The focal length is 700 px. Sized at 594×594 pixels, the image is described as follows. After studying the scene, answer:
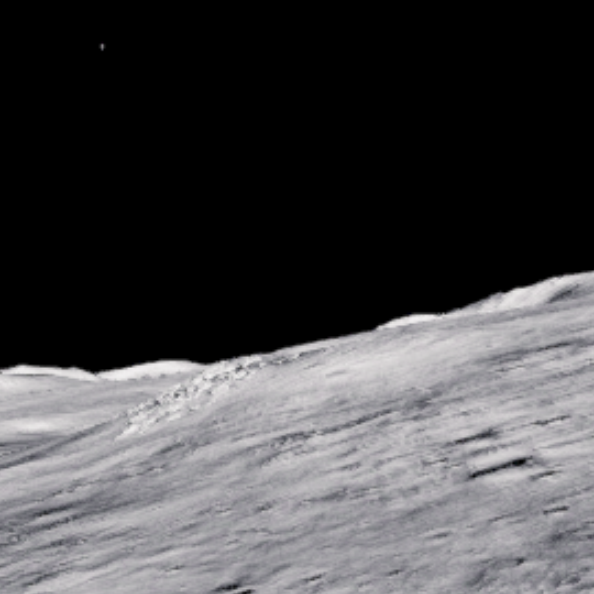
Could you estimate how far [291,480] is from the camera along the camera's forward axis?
69.6ft

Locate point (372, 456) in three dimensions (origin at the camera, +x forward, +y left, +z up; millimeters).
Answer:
(21703, -1999, -4729)

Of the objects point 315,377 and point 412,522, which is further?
point 315,377

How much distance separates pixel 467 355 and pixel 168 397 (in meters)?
18.7

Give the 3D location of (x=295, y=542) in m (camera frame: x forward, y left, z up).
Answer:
(16.19, 0.20, -5.48)

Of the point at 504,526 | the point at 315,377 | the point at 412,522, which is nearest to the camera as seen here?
the point at 504,526

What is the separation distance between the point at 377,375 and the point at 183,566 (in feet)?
62.1

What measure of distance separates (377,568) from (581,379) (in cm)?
1388

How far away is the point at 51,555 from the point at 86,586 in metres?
3.69

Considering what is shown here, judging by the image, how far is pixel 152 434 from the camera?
1414 inches

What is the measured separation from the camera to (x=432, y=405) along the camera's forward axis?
1043 inches

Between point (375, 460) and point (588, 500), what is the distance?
7234 mm

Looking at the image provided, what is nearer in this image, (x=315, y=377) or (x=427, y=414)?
(x=427, y=414)

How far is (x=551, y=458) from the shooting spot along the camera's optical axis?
17.8 m

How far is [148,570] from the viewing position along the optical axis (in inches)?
648

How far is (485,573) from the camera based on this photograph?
1273 cm

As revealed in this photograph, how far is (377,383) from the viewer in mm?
32677

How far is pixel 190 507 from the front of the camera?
21034 millimetres

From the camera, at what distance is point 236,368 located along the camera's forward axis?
4467cm

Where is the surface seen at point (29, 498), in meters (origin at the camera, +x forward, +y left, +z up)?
(28.24, 11.23, -8.41)

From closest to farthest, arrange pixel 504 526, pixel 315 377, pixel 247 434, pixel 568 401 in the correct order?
pixel 504 526 → pixel 568 401 → pixel 247 434 → pixel 315 377

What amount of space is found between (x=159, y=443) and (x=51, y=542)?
11.7 meters
